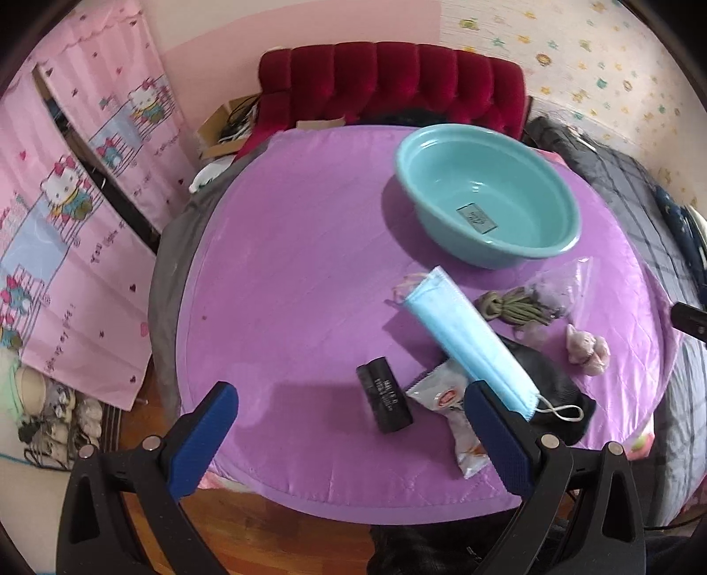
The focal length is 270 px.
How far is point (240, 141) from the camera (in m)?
0.950
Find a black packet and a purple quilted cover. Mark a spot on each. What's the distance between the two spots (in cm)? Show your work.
Black packet: at (386, 398), depth ≈ 25.2 cm
Purple quilted cover: at (305, 246), depth ≈ 36.5 cm
Gap in the image plane ≈ 19.7 cm
Depth gap = 36.5 - 25.2 = 11.3 cm
Straight-line distance = √(gap in the image plane² + depth gap²) = √(19.7² + 11.3²) = 22.7 cm
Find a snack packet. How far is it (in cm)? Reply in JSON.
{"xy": [440, 390], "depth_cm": 23.9}
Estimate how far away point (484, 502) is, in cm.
21.1
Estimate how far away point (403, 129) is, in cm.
49.6
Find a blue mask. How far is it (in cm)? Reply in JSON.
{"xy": [435, 302], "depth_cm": 22.4}
